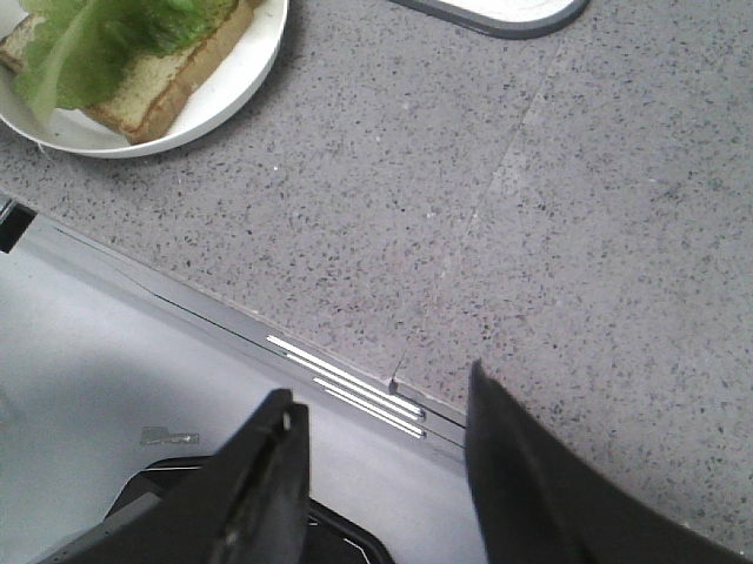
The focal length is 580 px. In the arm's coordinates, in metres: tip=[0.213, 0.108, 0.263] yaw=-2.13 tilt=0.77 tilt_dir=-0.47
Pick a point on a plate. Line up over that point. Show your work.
Plate: at (68, 132)
Where the gripper would land: (438, 509)
Error right in the image ≈ -0.189 m
Error up in the image ≈ 0.187 m
Image right, in the arm's axes = (cos(yaw), sin(yaw)) = (cos(-2.13), sin(-2.13)) = (-0.531, -0.848)
Image up, in the arm's axes = (-sin(yaw), cos(yaw)) = (0.848, -0.531)
Move = error right * image right + error up * image up = -0.189 * (-0.531, -0.848) + 0.187 * (0.848, -0.531) = (0.259, 0.061) m
Target = tip + move = (0.213, 0.108) + (0.259, 0.061) = (0.472, 0.169) m
Length of the move = sqrt(0.259^2 + 0.061^2) = 0.266 m
Lined up already (within 0.02 m)? 0.266 >= 0.02, so no
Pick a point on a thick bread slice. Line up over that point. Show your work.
Thick bread slice: at (158, 85)
Where the gripper would land: (438, 509)
Error right in the image ≈ -0.130 m
Error up in the image ≈ 0.200 m
Image right, in the arm's axes = (cos(yaw), sin(yaw)) = (cos(-2.13), sin(-2.13)) = (-0.531, -0.848)
Image up, in the arm's axes = (-sin(yaw), cos(yaw)) = (0.848, -0.531)
Move = error right * image right + error up * image up = -0.130 * (-0.531, -0.848) + 0.200 * (0.848, -0.531) = (0.239, 0.004) m
Target = tip + move = (0.213, 0.108) + (0.239, 0.004) = (0.452, 0.112) m
Length of the move = sqrt(0.239^2 + 0.004^2) = 0.239 m
Lined up already (within 0.02 m)? 0.239 >= 0.02, so no
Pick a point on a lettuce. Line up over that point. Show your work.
Lettuce: at (82, 47)
Where the gripper would land: (438, 509)
Error right in the image ≈ -0.162 m
Error up in the image ≈ 0.209 m
Image right, in the arm's axes = (cos(yaw), sin(yaw)) = (cos(-2.13), sin(-2.13)) = (-0.531, -0.848)
Image up, in the arm's axes = (-sin(yaw), cos(yaw)) = (0.848, -0.531)
Move = error right * image right + error up * image up = -0.162 * (-0.531, -0.848) + 0.209 * (0.848, -0.531) = (0.263, 0.026) m
Target = tip + move = (0.213, 0.108) + (0.263, 0.026) = (0.476, 0.134) m
Length of the move = sqrt(0.263^2 + 0.026^2) = 0.264 m
Lined up already (within 0.02 m)? 0.264 >= 0.02, so no
